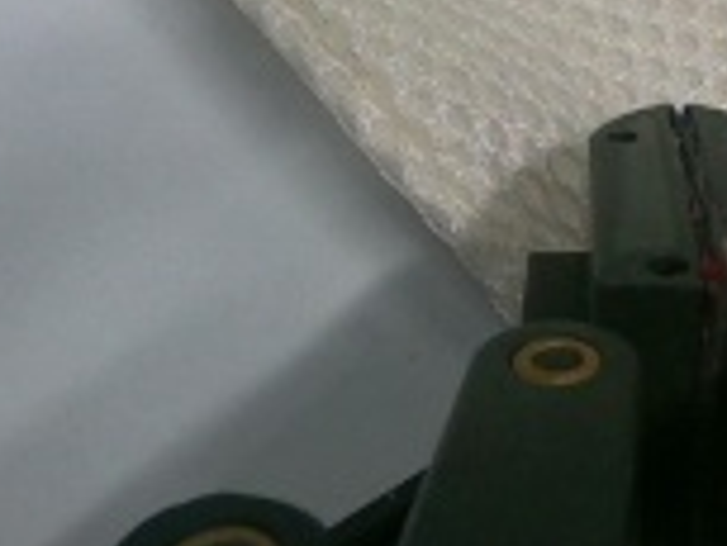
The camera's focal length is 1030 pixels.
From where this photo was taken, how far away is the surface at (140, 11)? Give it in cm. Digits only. 11.7
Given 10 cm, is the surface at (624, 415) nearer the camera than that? Yes
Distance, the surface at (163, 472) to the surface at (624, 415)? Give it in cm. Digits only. 5.4
